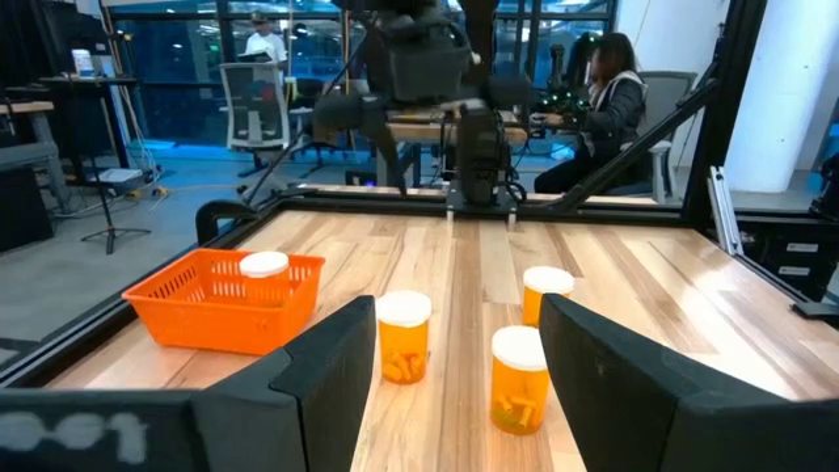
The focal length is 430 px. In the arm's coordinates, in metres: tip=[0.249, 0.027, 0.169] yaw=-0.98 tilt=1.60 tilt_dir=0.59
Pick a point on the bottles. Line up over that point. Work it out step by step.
Bottles: at (404, 344)
Going straight down, the gripper lands: below the picture
Offset right in the picture ≈ -0.023 m
Offset up in the picture ≈ 0.196 m
Picture right, in the arm's axes = (cos(yaw), sin(yaw)) = (cos(-0.98), sin(-0.98)) = (0.557, -0.830)
Picture up, in the arm's axes = (-sin(yaw), cos(yaw)) = (0.830, 0.557)
Move = offset right × picture right + offset up × picture up = -0.023 × (0.557, -0.830) + 0.196 × (0.830, 0.557) = (0.150, 0.128) m
Goal = tip + move = (0.249, 0.027) + (0.150, 0.128) = (0.399, 0.155) m
Length of the move = √(0.150² + 0.128²) = 0.197 m
Already lined up (within 0.02 m)? 0.197 ≥ 0.02, so no
